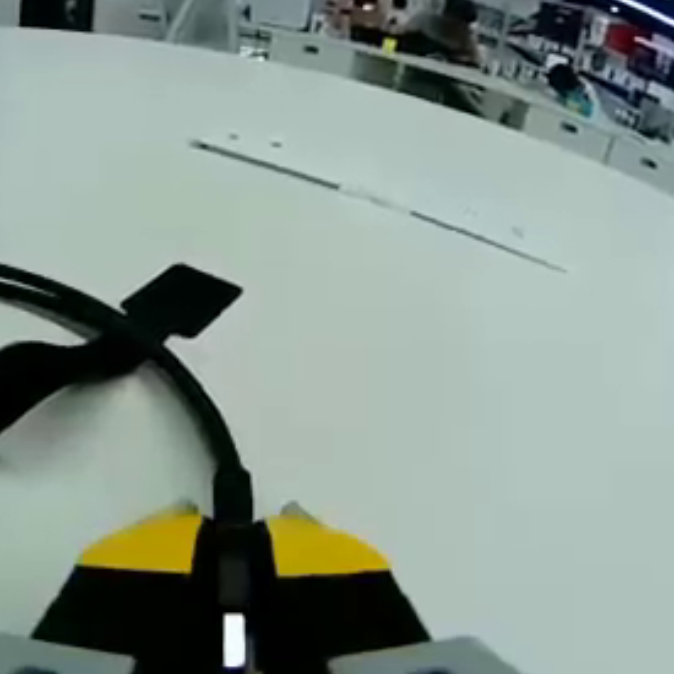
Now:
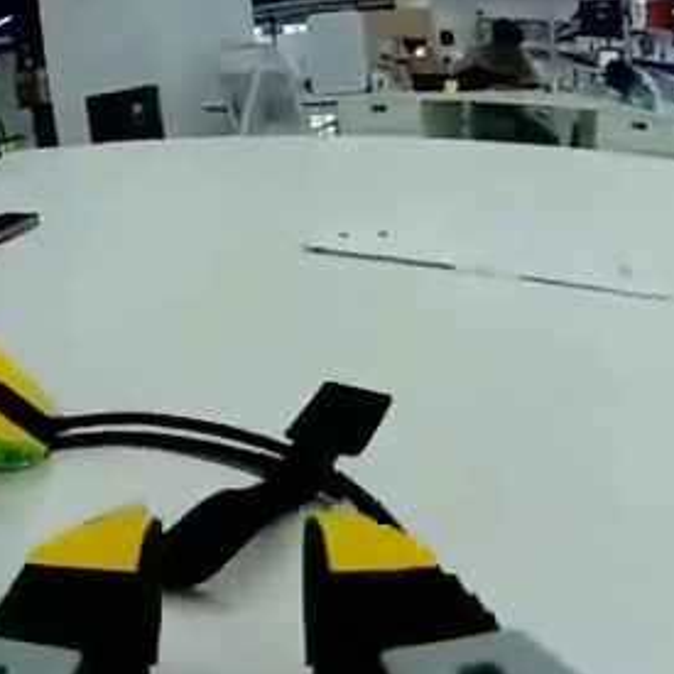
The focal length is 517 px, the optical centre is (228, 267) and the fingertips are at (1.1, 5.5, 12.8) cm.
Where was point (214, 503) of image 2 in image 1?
[21, 352]
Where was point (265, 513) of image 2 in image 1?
[74, 372]
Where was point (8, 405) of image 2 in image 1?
out of view
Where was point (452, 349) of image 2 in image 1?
[319, 258]
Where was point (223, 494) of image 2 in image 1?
[34, 345]
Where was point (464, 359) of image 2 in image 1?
[330, 270]
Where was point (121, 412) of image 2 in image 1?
out of view
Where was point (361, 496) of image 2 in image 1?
[184, 377]
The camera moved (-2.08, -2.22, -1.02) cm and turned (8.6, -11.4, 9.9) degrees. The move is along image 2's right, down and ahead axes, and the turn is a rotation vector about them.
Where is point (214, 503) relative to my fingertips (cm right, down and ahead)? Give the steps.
Match in image 1: (21, 352)
Lens distortion: too large to triangulate
Depth ≈ 15.0 cm
Right of the camera ≈ -0.4 cm
Down from the camera ≈ 7.4 cm
Offset = (right, down, depth) − fingertips = (-0.4, 7.4, 15.0) − (1.1, 5.5, 12.8) = (-1.5, 1.9, 2.2) cm
Is that point where the fingertips would close? no
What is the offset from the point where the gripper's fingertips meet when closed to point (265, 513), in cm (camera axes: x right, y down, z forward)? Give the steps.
Match in image 1: (74, 372)
Lens distortion: too large to triangulate
Depth ≈ 15.5 cm
Right of the camera ≈ 1.2 cm
Down from the camera ≈ 8.0 cm
Offset = (right, down, depth) − fingertips = (1.2, 8.0, 15.5) − (1.1, 5.5, 12.8) = (0.1, 2.5, 2.7) cm
Is that point where the fingertips would close? no
